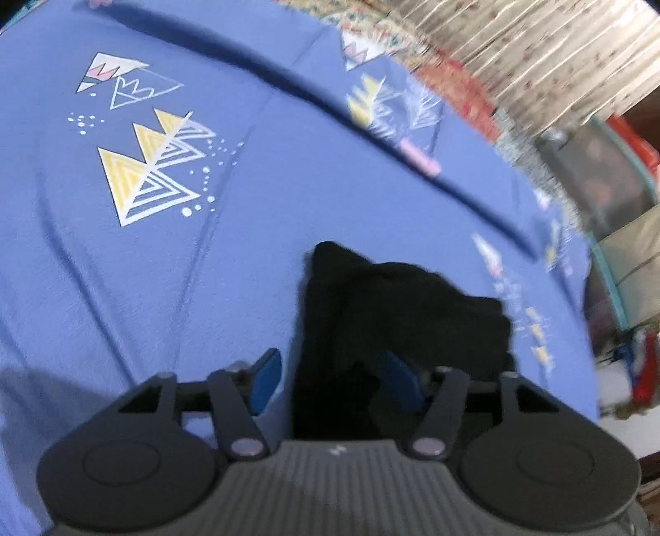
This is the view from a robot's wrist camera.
Input: Now find how far the surface at (153, 173) is from the striped curtain at pixel (536, 53). Answer in centimeters.
Output: 141
Input: Work out how far the blue bedsheet at pixel (288, 198) is from the camera's viewpoint. Answer in centimeters.
Output: 26
Input: Depth of the striped curtain at pixel (536, 53) from the viewer, in centimeters?
Output: 79
Input: The surface at (285, 252) to the blue bedsheet at pixel (288, 198), how far, in centimeters?
Output: 6
Input: which one closer to camera, the surface at (274, 32) or the surface at (415, 74)?
Output: surface at (274, 32)
